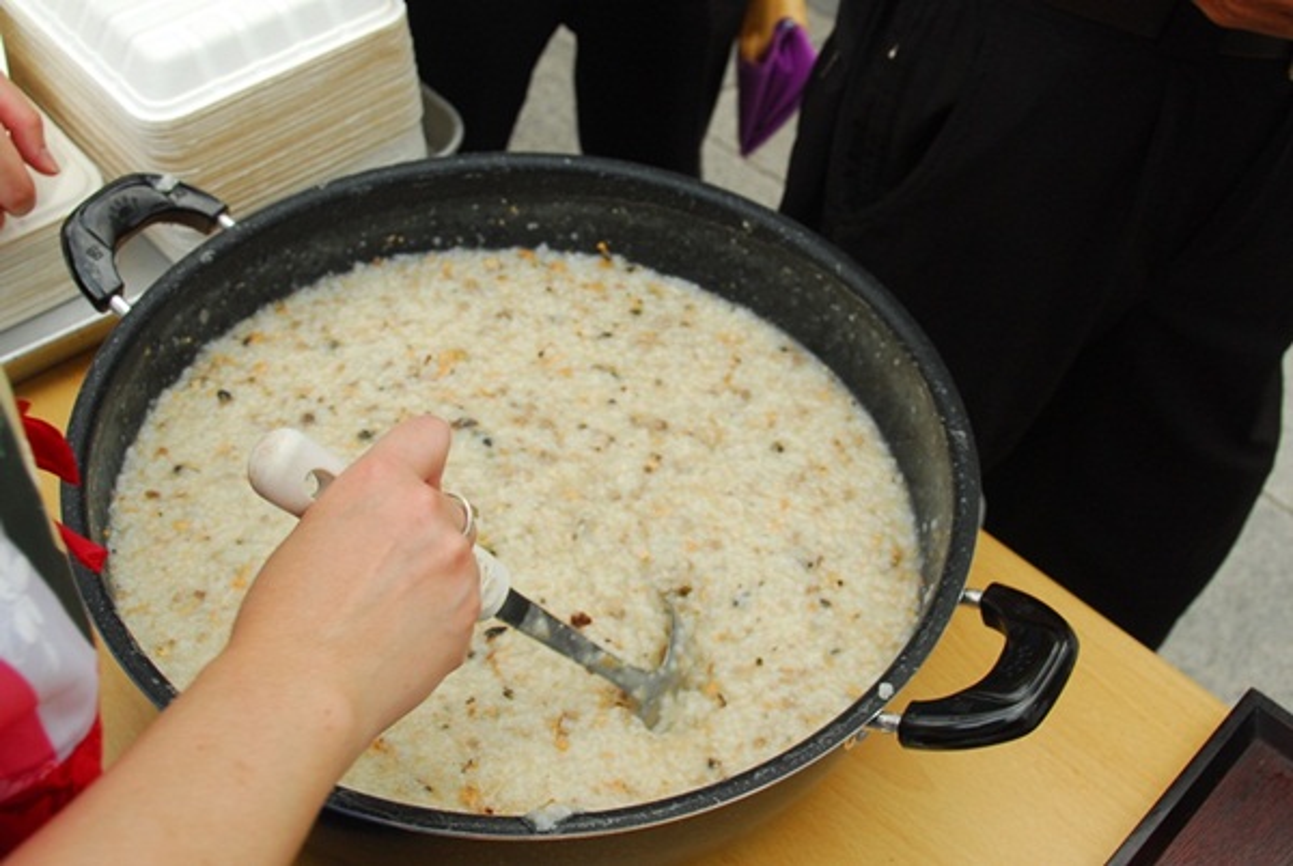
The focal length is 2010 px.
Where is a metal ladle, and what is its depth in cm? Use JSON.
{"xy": [317, 466], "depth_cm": 94.2}
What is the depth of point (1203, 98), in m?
1.41
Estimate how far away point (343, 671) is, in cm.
86.3
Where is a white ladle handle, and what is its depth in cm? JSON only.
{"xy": [313, 472], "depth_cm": 94.0}
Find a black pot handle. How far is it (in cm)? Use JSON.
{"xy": [1003, 683], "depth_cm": 100.5}
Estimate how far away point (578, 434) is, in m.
1.28
